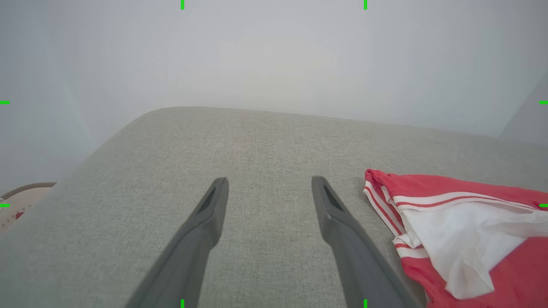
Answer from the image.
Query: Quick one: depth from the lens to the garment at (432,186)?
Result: 23.2 cm, roughly.
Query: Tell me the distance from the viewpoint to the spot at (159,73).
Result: Estimated at 59.6 cm.
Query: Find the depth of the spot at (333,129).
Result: 38.8 cm from the camera.
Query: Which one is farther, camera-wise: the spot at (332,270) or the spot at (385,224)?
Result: The spot at (385,224), it's more distant.
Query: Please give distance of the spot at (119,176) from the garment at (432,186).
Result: 38.2 cm
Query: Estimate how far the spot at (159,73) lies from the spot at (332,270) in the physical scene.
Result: 64.6 cm
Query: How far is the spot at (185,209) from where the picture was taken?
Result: 22.6 cm from the camera.
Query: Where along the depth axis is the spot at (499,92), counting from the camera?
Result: Estimated at 57.0 cm.
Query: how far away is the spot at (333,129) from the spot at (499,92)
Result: Best guess: 57.5 cm.
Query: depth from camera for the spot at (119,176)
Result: 27.2 cm, roughly.
